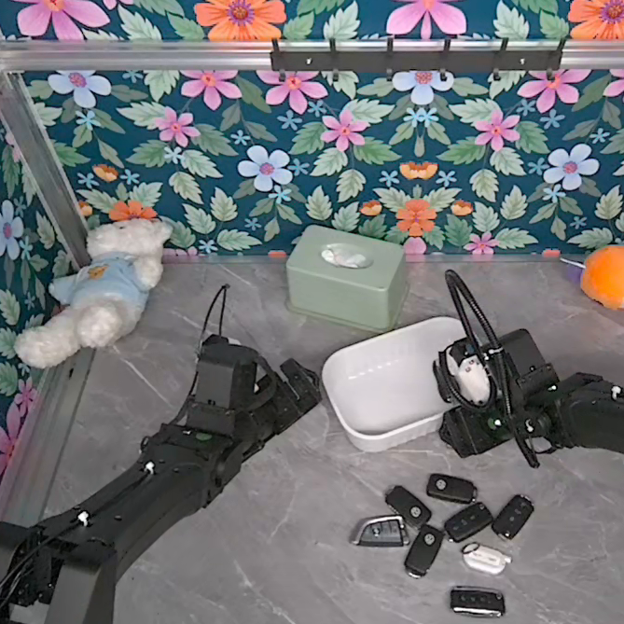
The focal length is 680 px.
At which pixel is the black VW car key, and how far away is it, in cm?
(422, 551), 89.0 cm
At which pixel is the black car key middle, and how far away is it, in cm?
(458, 489), 94.2 cm
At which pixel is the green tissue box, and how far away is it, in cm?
(336, 277), 107.8 cm
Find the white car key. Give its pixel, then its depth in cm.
(480, 556), 87.6 cm
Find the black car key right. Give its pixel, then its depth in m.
(511, 520), 0.906 m
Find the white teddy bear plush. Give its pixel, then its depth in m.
(103, 305), 0.976 m
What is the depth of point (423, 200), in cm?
116.4
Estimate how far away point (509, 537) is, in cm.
89.7
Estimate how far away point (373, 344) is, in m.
1.036
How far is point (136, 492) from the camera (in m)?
0.557
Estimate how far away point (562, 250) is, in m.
1.250
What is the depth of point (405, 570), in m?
0.876
